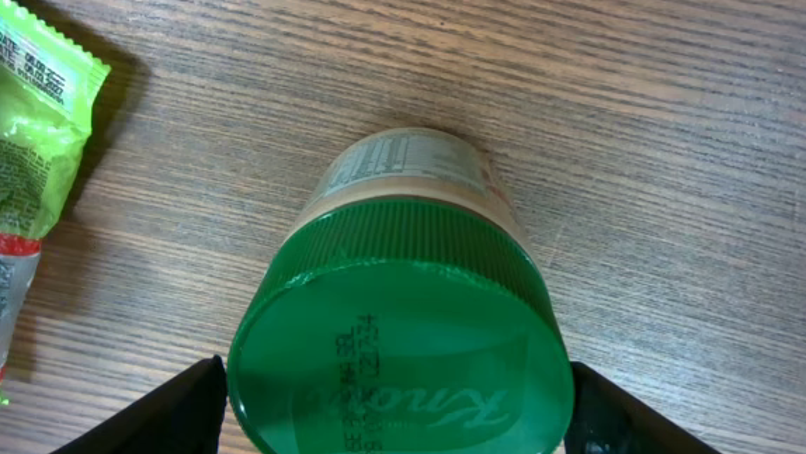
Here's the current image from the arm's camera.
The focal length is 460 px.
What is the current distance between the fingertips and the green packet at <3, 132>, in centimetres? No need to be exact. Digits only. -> 15
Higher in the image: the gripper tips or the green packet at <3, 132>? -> the green packet at <3, 132>
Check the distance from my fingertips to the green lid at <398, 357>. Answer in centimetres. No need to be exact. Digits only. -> 2
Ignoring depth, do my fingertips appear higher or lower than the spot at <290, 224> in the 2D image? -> lower
